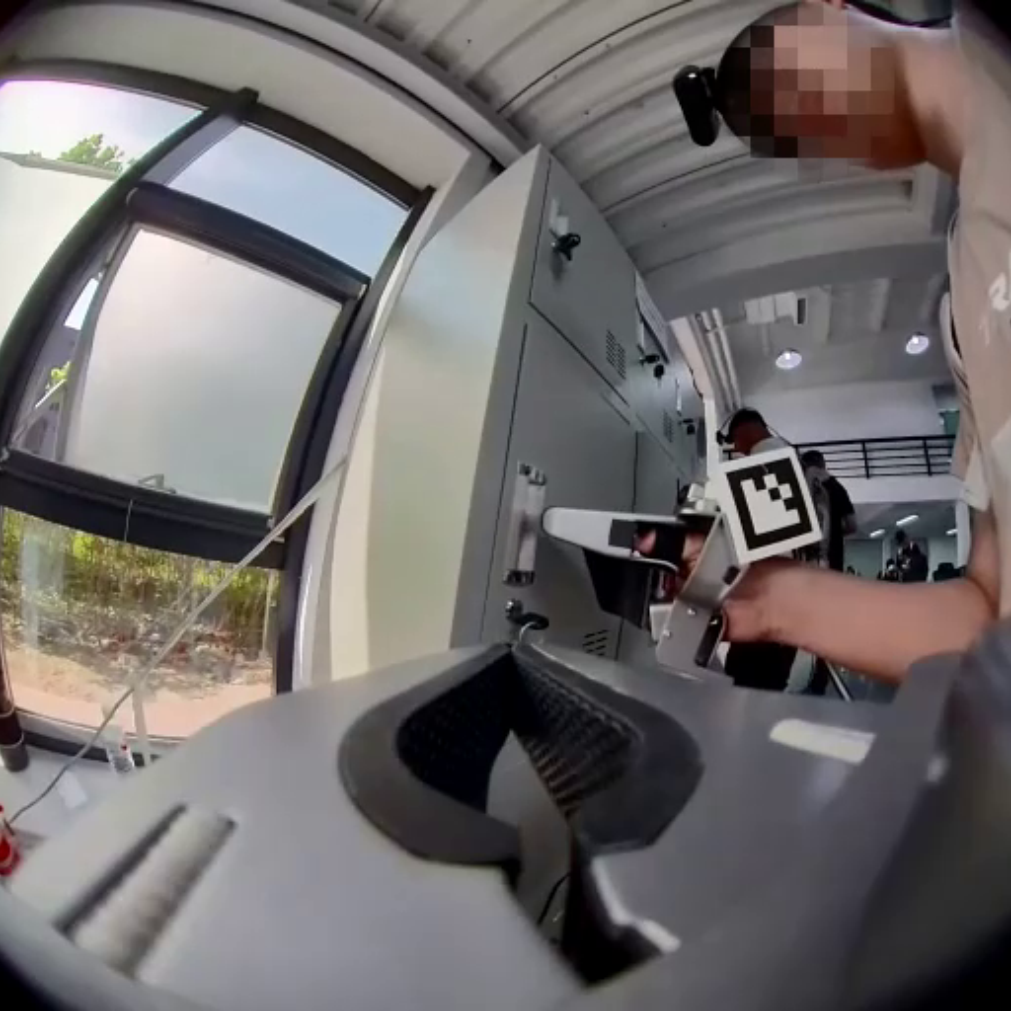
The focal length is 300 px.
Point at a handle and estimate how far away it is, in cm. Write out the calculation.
Position in the image: (526, 522)
Opposite edges: (517, 586), (532, 466)
Span in pixels = √((532 − 517)² + (586 − 466)²) = 121 px
Actual span ≈ 11.0 cm
Distance from the camera = focal length × actual span ÷ span in pixels = 300 × 11.0 ÷ 121 = 27.3 cm
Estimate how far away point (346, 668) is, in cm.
33.2
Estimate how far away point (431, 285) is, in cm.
44.3
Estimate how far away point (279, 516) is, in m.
0.644
